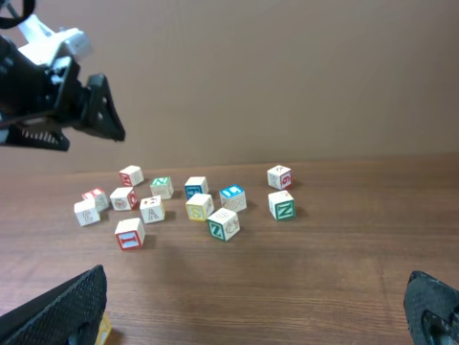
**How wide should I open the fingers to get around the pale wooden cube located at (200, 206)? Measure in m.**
approx. 0.043 meters

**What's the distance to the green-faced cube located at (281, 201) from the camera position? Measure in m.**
approx. 0.443 meters

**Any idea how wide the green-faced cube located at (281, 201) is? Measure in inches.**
approx. 1.4 inches

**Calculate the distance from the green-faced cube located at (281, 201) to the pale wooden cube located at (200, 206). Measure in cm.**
approx. 12.1 centimeters

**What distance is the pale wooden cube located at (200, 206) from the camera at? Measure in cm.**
approx. 46.2 centimeters

